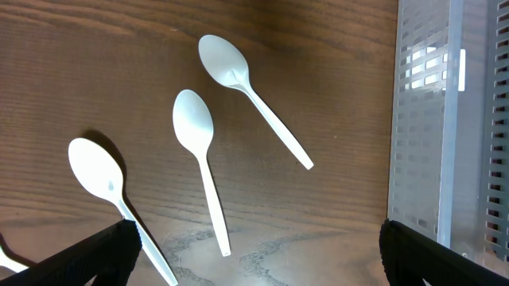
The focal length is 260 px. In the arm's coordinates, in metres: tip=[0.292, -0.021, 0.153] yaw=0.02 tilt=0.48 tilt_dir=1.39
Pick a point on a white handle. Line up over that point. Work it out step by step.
White handle: pixel (211, 194)
Where the gripper would land: (238, 179)
Offset right in the picture ≈ -0.027 m
Offset up in the picture ≈ -0.014 m
Picture right, in the arm's axes = (cos(yaw), sin(yaw)) = (cos(0.02), sin(0.02)) = (1.000, 0.020)
Picture up, in the arm's axes = (-sin(yaw), cos(yaw)) = (-0.020, 1.000)
Move = offset right · picture right + offset up · picture up = -0.027 · (1.000, 0.020) + (-0.014) · (-0.020, 1.000) = (-0.027, -0.015) m
New position = tip + move = (0.292, -0.021) + (-0.027, -0.015) = (0.265, -0.036) m
Length of the move = √((-0.027)² + (-0.015)²) = 0.031 m
Already lined up (within 0.02 m)? 0.031 ≥ 0.02, so no
